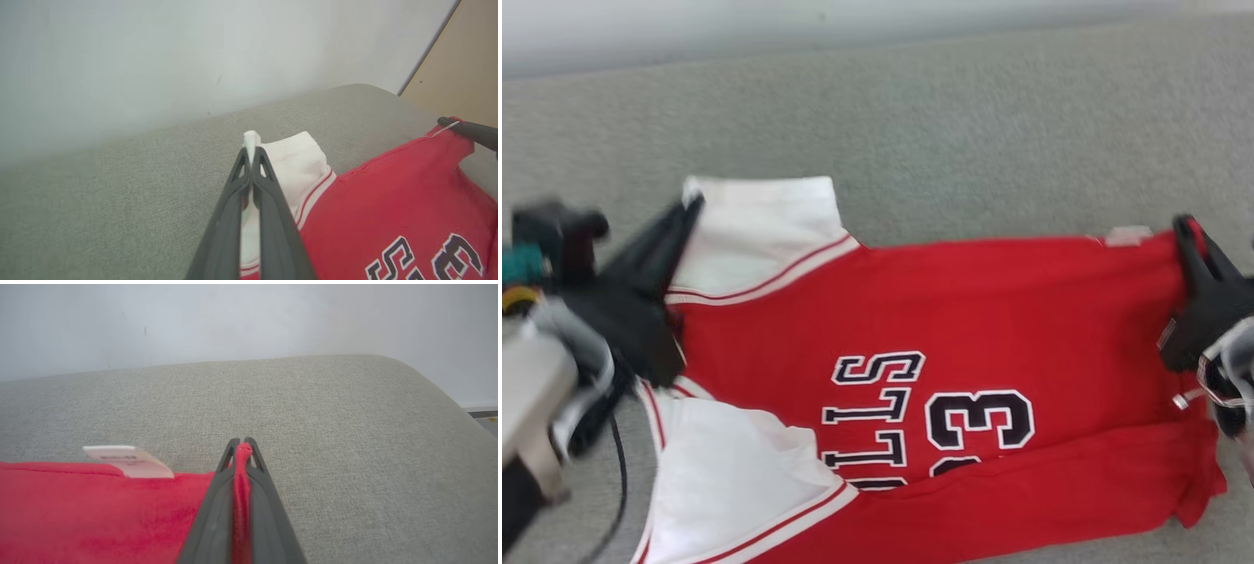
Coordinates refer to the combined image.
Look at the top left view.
Distance, the point at (x=92, y=196) to the point at (x=340, y=76)?
(A) 0.452 metres (B) 0.768 metres (C) 0.266 metres (D) 1.306 metres

(B) 0.768 metres

Determine whether the point at (x=180, y=213) is positioned farther from the camera than the point at (x=340, y=76).
(A) Yes (B) No

(B) No

camera-to-point at (x=273, y=50) minus camera-to-point at (x=85, y=38)?
(A) 0.194 metres (B) 0.092 metres (C) 0.869 metres (D) 0.410 metres

(A) 0.194 metres

i need the depth for the point at (x=92, y=196)
(A) 0.310 metres (B) 0.194 metres (C) 0.496 metres (D) 0.121 metres

(B) 0.194 metres

From where this photo was taken, how far away is the point at (x=192, y=95)?
(A) 0.936 metres (B) 0.429 metres

(B) 0.429 metres

